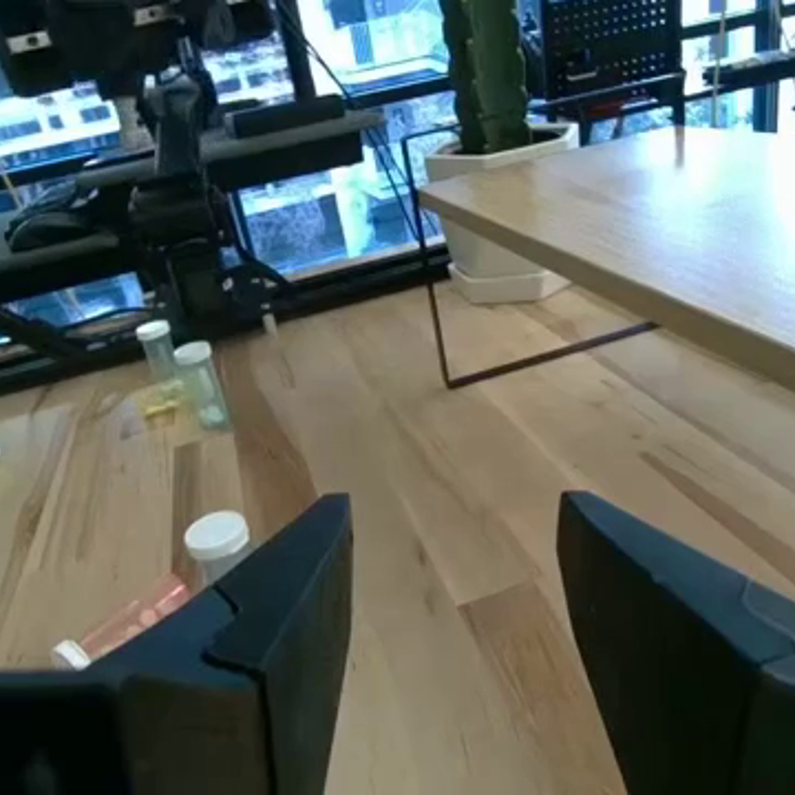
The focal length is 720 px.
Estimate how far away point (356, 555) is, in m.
0.37
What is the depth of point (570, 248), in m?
0.29
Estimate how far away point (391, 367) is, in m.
0.58
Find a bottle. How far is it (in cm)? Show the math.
Position in the image: (195, 354)
Edges: (190, 343), (212, 428)
Span in the image = √((212 − 190)² + (428 − 343)²) = 88 px
Real span ≈ 6.7 cm
Distance from the camera = focal length × real span / span in the image = 720 × 6.7 / 88 = 54.8 cm
